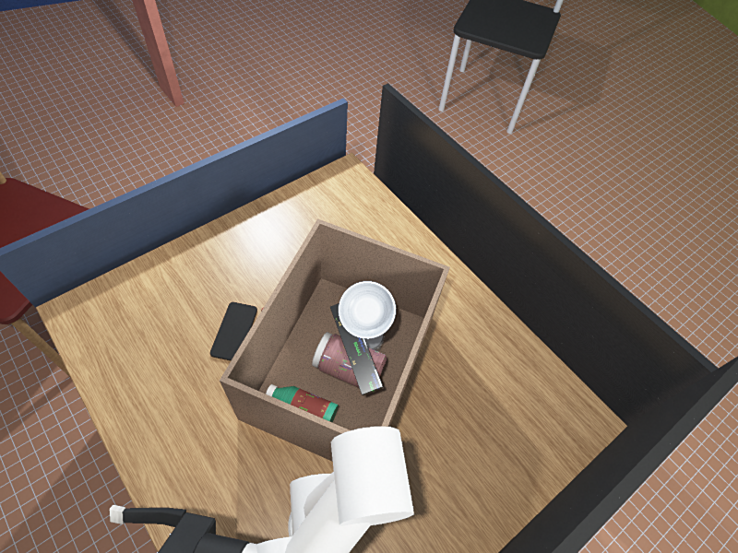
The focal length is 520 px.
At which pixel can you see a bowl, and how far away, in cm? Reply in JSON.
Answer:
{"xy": [366, 310], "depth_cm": 106.5}

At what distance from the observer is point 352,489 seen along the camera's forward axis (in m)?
0.62

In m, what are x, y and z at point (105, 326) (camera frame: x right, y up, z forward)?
(-0.601, -0.115, 1.182)

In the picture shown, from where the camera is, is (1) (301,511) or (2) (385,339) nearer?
(1) (301,511)

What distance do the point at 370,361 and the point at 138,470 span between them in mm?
503

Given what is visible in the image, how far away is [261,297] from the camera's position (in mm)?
1250

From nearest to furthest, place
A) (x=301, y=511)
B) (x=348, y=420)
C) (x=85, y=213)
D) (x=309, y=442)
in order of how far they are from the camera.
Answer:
(x=301, y=511)
(x=309, y=442)
(x=348, y=420)
(x=85, y=213)

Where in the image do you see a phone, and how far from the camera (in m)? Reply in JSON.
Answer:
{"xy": [232, 330], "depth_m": 1.188}

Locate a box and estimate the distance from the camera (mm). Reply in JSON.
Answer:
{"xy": [359, 358], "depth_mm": 1044}

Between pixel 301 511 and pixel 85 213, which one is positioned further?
pixel 85 213

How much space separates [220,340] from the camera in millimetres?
1173

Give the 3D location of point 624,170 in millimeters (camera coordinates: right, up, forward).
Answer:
(1286, 533, 2612)

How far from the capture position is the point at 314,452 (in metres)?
1.06

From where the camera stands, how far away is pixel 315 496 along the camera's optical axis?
763mm

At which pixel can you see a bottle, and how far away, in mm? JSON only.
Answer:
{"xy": [304, 401], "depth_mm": 1053}

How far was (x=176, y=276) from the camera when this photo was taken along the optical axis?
1265 mm

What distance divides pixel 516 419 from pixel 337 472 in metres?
0.60

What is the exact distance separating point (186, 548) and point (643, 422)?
2.745 feet

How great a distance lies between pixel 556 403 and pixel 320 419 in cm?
57.2

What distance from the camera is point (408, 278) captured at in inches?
44.86

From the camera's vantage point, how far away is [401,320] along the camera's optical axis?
123.7 cm
